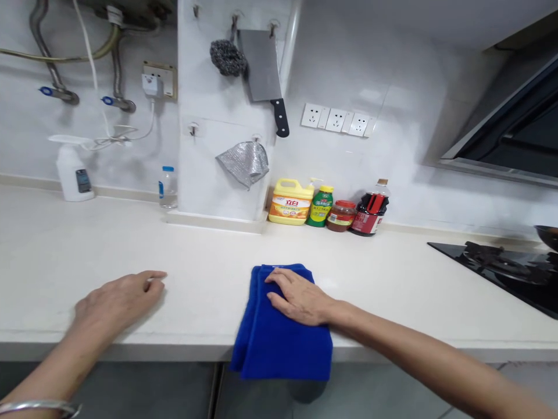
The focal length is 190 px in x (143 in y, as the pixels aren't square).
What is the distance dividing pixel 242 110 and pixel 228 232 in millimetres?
438

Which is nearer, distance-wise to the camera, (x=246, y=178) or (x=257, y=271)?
(x=257, y=271)

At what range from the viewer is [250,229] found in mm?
624

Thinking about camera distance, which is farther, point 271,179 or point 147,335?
point 271,179

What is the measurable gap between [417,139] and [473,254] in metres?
0.628

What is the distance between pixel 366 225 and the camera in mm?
698

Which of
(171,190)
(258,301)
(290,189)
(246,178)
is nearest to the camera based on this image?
(258,301)

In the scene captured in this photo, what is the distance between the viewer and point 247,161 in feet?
1.631

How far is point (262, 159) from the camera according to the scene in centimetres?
52.6

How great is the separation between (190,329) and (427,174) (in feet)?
3.092

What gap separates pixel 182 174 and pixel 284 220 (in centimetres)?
38.0

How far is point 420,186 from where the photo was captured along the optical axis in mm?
731

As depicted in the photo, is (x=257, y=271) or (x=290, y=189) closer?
(x=257, y=271)

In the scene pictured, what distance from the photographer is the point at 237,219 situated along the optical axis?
62.7 centimetres

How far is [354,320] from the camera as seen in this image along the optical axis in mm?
260

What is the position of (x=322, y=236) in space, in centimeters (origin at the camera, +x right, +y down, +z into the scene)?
(16.4, 13.2, 69.3)

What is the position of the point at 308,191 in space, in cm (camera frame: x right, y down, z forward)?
(11.3, -9.1, 70.3)

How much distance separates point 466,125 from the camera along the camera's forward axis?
0.621 m

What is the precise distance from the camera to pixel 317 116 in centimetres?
64.3

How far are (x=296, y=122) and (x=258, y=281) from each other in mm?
654

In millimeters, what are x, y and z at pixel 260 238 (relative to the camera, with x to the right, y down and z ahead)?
(-54, 117, 590)

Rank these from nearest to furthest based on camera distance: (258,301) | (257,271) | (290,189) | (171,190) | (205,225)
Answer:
(258,301) → (257,271) → (205,225) → (290,189) → (171,190)

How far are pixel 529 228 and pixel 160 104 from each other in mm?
1888
